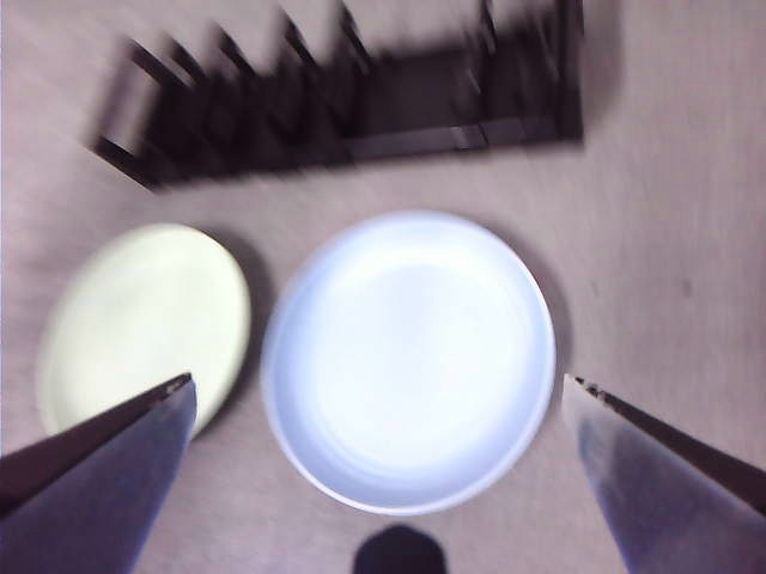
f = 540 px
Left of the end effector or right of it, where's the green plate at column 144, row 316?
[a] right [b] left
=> b
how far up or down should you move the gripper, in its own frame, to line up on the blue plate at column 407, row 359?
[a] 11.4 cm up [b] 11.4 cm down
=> b
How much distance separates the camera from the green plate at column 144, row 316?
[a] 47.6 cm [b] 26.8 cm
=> a
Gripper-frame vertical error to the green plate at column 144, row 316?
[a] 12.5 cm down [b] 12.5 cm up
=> a
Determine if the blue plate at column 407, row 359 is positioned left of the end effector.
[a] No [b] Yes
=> a
